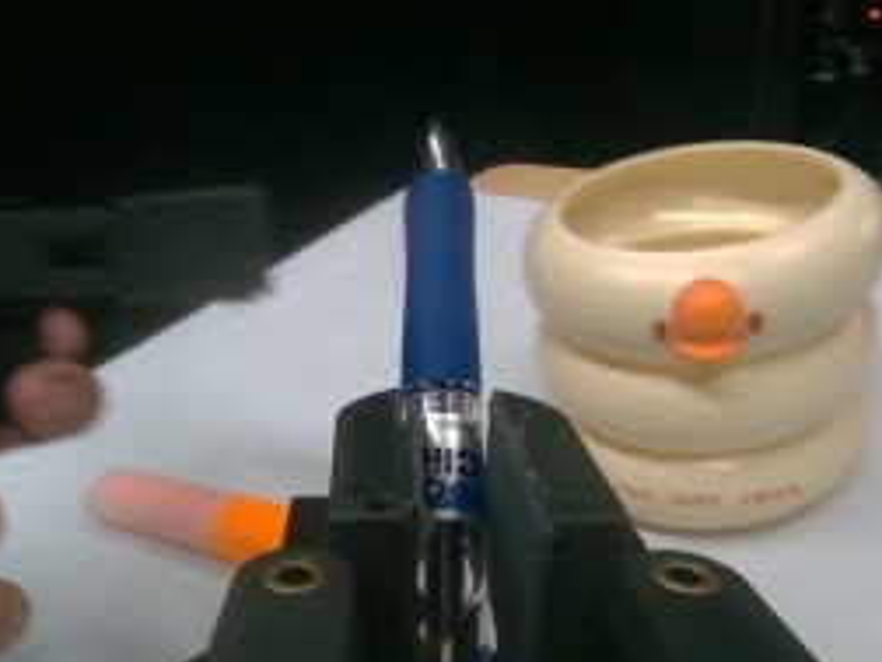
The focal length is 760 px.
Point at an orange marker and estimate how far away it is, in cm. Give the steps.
Pixel: (190, 513)
Edges: (180, 548), (193, 486)
Span in the image = sqrt((193 - 180)^2 + (548 - 486)^2) = 63 px
Real span ≈ 2.5 cm
Depth = focal length * real span / span in the image = 760 * 2.5 / 63 = 30.2 cm
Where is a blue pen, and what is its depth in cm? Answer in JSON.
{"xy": [439, 299], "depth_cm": 9.7}
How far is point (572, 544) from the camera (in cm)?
6.9
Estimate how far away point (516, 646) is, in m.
0.08
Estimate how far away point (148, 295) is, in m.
0.17
